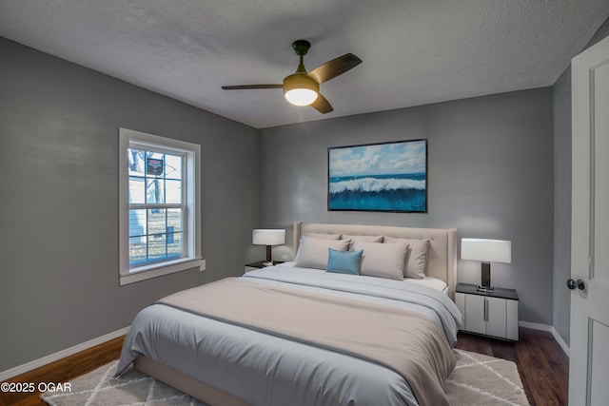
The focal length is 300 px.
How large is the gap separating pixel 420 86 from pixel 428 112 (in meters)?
0.64

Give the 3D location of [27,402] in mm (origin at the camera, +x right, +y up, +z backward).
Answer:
(-1896, -1366, -2055)

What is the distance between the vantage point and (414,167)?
380 cm

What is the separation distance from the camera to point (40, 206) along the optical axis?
8.28 feet

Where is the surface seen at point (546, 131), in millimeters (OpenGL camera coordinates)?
(2553, 752, -3170)

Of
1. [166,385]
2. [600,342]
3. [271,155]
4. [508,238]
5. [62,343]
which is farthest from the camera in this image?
[271,155]

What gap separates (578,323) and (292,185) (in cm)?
363

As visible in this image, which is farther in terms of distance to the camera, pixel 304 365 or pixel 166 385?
pixel 166 385

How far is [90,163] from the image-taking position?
2.85 m

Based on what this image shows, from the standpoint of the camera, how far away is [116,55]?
8.41ft

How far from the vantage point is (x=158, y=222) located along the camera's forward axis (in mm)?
3629

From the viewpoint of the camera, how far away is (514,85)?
3.14 metres

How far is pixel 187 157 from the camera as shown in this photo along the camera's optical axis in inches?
154

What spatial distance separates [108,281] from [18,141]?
4.74 feet

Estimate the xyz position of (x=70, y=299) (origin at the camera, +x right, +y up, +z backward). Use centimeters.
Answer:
(-211, -88, -271)

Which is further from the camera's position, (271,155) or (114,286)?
(271,155)

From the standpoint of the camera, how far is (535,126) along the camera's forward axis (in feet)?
10.6

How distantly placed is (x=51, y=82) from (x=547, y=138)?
478cm

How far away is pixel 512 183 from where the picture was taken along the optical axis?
3309 mm

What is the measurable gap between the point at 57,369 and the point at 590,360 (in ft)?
12.0

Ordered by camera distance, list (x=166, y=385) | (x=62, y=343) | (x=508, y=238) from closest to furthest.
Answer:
1. (x=166, y=385)
2. (x=62, y=343)
3. (x=508, y=238)

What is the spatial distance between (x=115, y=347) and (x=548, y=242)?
176 inches

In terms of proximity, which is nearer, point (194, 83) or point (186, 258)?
point (194, 83)
